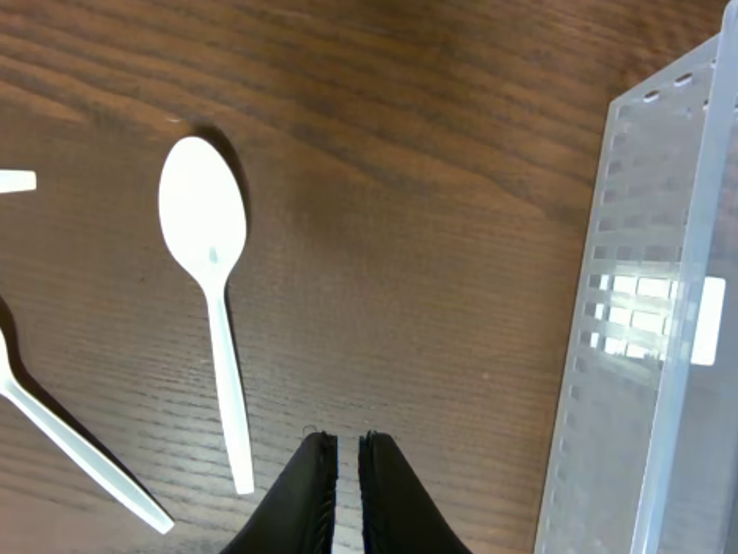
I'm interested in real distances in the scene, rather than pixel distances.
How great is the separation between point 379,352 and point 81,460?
15.0 centimetres

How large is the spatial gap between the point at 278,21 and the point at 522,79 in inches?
4.75

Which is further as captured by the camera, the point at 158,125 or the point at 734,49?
the point at 158,125

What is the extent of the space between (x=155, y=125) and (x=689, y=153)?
219mm

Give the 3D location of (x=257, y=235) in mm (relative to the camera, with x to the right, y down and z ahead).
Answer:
(-53, -19, 240)

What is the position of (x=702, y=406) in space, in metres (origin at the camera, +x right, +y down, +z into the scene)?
(0.174, 0.068, 0.275)

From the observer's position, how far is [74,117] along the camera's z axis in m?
0.226

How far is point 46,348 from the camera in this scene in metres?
0.230

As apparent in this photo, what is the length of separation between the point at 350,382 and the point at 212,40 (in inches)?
6.84

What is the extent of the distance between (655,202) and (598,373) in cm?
7.7

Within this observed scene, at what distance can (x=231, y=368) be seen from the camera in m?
0.242

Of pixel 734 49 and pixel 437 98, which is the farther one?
pixel 437 98

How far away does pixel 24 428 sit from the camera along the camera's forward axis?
23.0 cm

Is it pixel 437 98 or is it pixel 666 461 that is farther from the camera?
pixel 437 98

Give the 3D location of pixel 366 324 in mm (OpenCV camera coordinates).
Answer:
(-2, 23, 250)

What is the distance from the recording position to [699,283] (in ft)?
0.589

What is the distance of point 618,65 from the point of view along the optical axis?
26.0cm

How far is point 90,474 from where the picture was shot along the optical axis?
23.5cm

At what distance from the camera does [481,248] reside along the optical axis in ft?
0.839

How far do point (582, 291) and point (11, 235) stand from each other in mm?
272

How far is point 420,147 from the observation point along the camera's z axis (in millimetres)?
248
